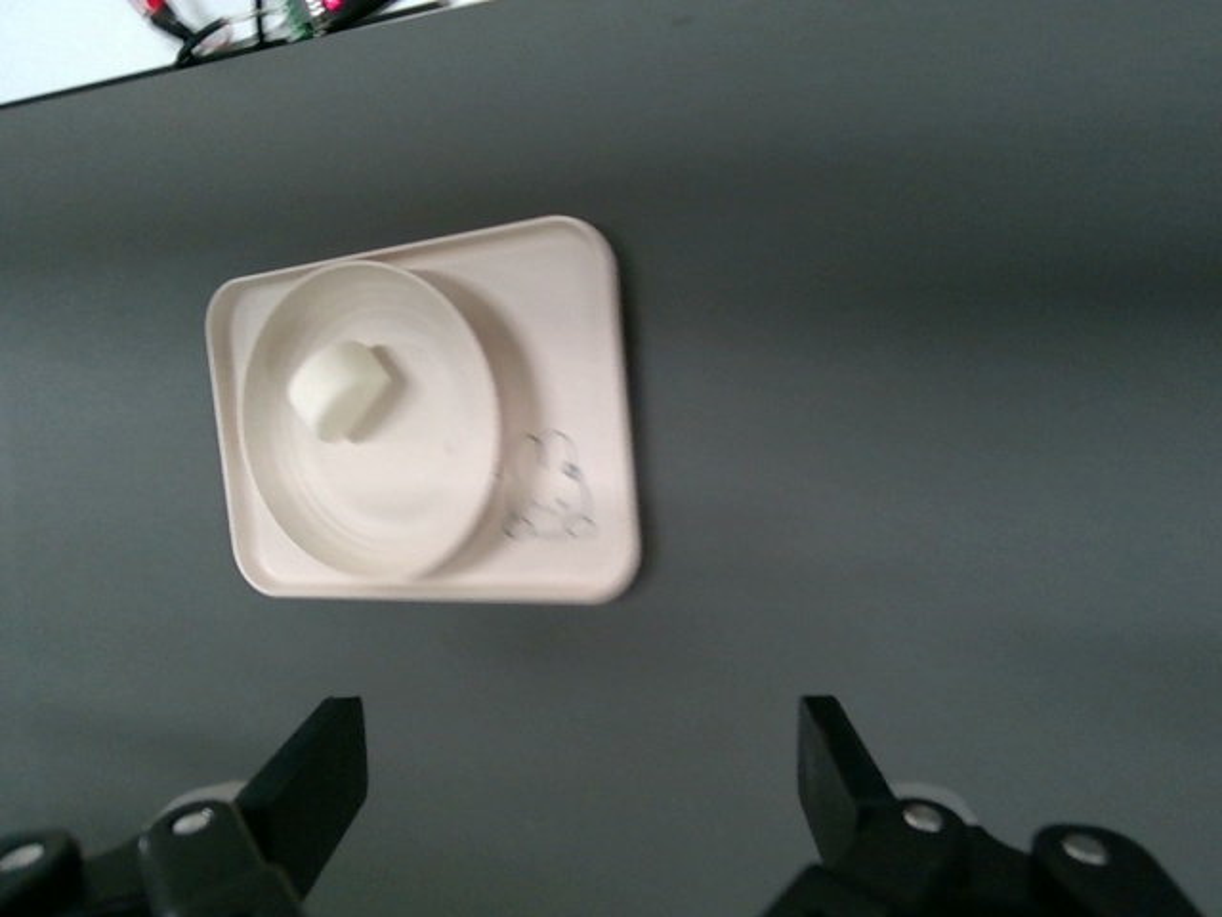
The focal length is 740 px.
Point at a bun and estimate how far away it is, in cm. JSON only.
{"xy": [342, 388], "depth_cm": 47.0}
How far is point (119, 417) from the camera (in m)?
0.576
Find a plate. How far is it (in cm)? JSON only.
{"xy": [430, 488], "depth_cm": 47.4}
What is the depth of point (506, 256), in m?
0.439
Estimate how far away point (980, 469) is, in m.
0.359
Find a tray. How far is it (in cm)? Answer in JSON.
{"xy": [573, 325], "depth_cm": 42.8}
